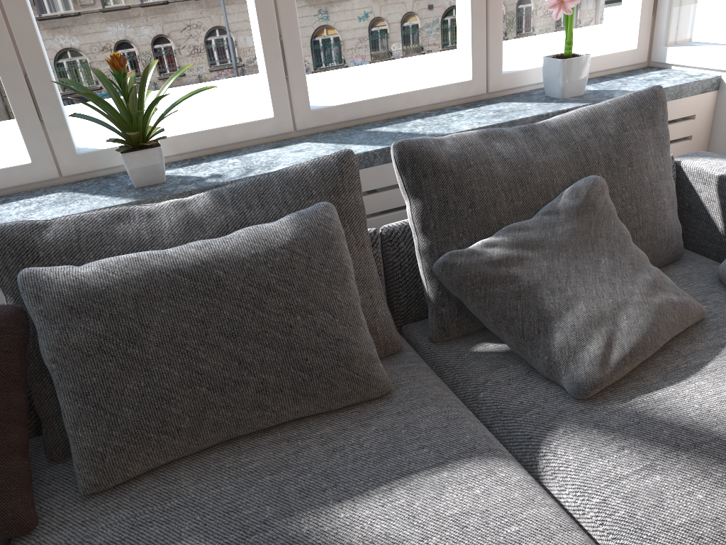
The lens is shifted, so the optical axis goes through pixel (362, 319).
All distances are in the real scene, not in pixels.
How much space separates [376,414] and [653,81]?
1.59 meters

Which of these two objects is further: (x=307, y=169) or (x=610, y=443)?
(x=307, y=169)

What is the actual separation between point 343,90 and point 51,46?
2331cm

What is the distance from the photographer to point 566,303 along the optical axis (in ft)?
4.50

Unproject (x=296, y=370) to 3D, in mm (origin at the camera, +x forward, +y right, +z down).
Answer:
(1270, -134, 103)

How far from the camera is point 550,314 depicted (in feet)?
4.49

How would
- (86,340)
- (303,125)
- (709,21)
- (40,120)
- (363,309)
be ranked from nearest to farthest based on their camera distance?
(86,340) < (363,309) < (40,120) < (303,125) < (709,21)

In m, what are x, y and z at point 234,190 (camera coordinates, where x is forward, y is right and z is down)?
(1.41, -0.29, -0.29)

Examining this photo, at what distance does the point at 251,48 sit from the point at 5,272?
177ft

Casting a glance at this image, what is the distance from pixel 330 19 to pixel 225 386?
168ft

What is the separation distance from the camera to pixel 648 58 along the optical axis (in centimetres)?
234

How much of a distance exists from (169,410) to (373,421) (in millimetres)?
407

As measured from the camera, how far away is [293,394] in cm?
127

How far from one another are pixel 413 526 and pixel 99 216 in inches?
35.3

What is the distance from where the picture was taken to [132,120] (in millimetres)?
1613

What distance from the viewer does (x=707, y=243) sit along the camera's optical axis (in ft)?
6.04

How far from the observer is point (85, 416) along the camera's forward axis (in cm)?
117

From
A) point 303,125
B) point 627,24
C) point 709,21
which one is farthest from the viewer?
point 709,21

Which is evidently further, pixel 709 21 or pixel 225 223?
pixel 709 21

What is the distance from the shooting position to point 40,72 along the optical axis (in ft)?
5.34

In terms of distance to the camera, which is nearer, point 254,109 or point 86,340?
point 86,340

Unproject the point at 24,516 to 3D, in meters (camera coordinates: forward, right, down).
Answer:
(1.13, -0.61, 0.35)

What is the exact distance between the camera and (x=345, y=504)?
3.63ft
